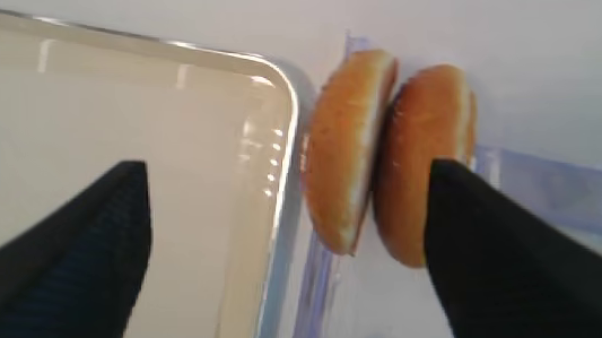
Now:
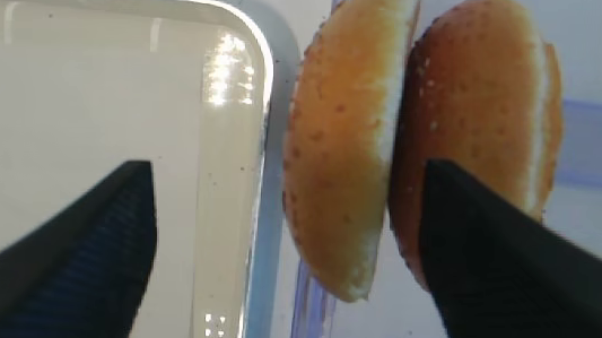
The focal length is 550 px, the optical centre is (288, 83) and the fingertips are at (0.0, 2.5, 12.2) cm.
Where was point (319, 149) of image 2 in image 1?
[326, 138]
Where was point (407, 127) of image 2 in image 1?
[385, 140]
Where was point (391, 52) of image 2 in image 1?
[372, 85]
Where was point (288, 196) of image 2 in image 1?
[305, 170]
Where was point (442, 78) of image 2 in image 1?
[406, 110]
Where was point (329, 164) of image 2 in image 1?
[331, 146]
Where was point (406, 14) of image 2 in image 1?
[383, 66]
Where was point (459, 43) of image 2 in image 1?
[417, 89]
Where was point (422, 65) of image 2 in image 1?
[396, 103]
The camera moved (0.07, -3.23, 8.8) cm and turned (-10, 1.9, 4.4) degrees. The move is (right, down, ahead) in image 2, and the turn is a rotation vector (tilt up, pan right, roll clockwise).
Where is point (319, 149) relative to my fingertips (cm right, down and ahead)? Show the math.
Match in image 1: (326, 138)
Lens distortion: small
Corrected for the turn = (326, 138) rotated by (10, -1.9, -4.4) degrees = (308, 39)
Parallax in y = 39 - 149 = -110 px
Pixels from centre = 39 - 83 = -44 px
Depth = (focal length × move down - pixels from centre × move ahead) / parallax = (550 × (-3.23) - (-44) × 8.8) / (-110) = (-1776.5 - (-387.2)) / (-110) = -1389.3 / (-110) = 12.6 cm
Right of the camera = (x - centre x) × depth / focal length = (319 - 288) × 12.6 / 550 = 0.7 cm
Down from the camera = (y - centre y) × depth / focal length = (149 - 83) × 12.6 / 550 = 1.5 cm
From the fingertips = (right, down, depth) - fingertips = (0.7, 1.5, 12.6) - (0.0, 2.5, 12.2) = (0.7, -1.0, 0.4) cm
If I closed now, would that point be between the fingertips? maybe
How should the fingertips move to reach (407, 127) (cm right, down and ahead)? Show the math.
Match in image 1: (385, 140)
Lens distortion: small
Corrected for the turn = (385, 140) rotated by (10, -1.9, -4.4) degrees = (366, 37)
Parallax in y = 37 - 127 = -90 px
Pixels from centre = 37 - 83 = -46 px
Depth = (focal length × move down - pixels from centre × move ahead) / parallax = (550 × (-3.23) - (-46) × 8.8) / (-90) = (-1776.5 - (-404.8)) / (-90) = -1371.7 / (-90) = 15.2 cm
Right of the camera = (x - centre x) × depth / focal length = (407 - 288) × 15.2 / 550 = 3.3 cm
Down from the camera = (y - centre y) × depth / focal length = (127 - 83) × 15.2 / 550 = 1.2 cm
From the fingertips = (right, down, depth) - fingertips = (3.3, 1.2, 15.2) - (0.0, 2.5, 12.2) = (3.3, -1.3, 3.0) cm
If I closed now, would that point be between the fingertips? no
